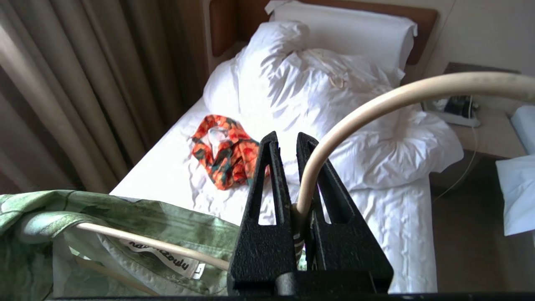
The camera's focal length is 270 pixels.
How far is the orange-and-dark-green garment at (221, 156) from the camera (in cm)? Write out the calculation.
Physical span ≈ 22.6 cm
Edges: (207, 171), (245, 133)
Span in the image = √((245 - 207)² + (171 - 133)²) = 54 px
Depth = focal length × physical span / span in the image = 270 × 22.6 / 54 = 113.0 cm
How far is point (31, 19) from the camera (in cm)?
126.1
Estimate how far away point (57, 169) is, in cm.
164.2
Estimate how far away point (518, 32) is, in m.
1.34
